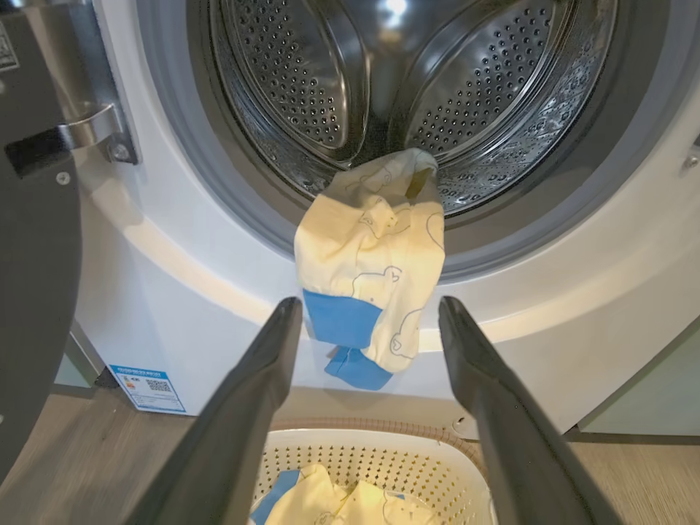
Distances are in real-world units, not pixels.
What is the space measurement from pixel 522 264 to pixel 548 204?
5.8cm

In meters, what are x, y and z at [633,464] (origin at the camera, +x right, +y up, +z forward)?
(0.446, -0.321, 0.526)

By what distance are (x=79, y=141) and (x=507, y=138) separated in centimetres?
54.8

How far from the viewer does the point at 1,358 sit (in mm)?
221

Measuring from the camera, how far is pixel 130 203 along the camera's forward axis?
0.295 meters

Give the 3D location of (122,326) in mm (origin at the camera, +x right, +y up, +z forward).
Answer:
(-233, -65, 378)

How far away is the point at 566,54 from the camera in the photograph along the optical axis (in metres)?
0.471

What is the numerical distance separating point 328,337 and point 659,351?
1.132 feet

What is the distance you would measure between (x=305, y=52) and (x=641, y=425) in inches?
28.68

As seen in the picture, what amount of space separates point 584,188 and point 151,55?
309 millimetres

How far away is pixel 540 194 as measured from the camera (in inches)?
11.46

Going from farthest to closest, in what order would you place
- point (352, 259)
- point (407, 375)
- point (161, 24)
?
point (407, 375)
point (352, 259)
point (161, 24)

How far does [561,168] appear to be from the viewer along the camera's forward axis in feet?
0.922

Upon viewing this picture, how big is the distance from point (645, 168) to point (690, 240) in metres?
0.076

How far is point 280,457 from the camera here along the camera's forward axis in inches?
16.74

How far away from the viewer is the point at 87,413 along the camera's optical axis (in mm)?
535

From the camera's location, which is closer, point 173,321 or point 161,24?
point 161,24

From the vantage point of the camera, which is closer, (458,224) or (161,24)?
(161,24)

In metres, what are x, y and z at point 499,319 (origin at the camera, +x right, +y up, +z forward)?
(0.149, -0.057, 0.348)

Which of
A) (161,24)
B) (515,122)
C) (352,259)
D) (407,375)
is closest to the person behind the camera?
(161,24)

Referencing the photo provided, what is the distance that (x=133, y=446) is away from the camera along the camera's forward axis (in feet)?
1.678

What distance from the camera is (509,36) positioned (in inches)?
19.21

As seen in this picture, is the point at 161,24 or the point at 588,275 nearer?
the point at 161,24
